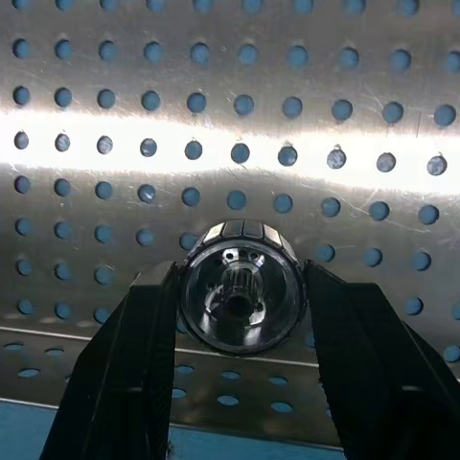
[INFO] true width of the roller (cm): 3.2
